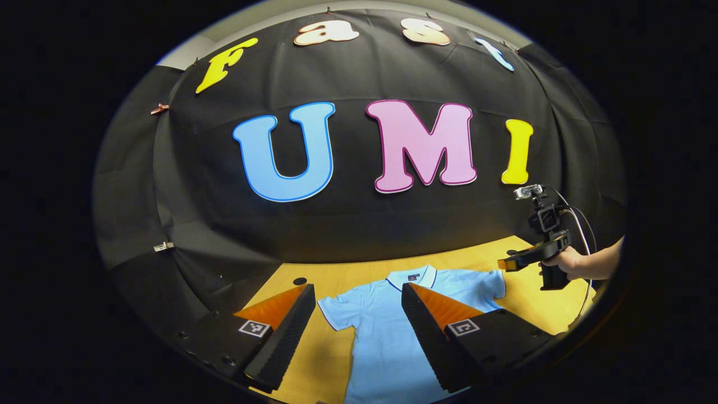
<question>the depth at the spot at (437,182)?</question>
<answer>52.4 centimetres</answer>
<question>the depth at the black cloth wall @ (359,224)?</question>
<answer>57.9 centimetres</answer>
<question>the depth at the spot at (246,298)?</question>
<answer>58.1 centimetres</answer>
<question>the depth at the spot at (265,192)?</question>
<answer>50.2 centimetres</answer>
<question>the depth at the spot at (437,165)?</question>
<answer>50.2 centimetres</answer>
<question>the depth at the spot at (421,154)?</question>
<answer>49.0 centimetres</answer>
